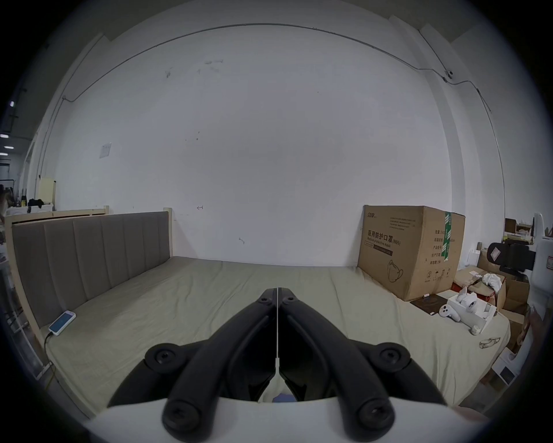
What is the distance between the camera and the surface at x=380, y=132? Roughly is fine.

113 cm.

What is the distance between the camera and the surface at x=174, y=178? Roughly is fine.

111 cm.

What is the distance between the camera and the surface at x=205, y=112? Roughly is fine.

108 cm.

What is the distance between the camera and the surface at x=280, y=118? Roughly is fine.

111 cm.

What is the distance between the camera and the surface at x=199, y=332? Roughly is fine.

42 cm.

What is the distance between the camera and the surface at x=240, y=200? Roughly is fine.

115 cm.

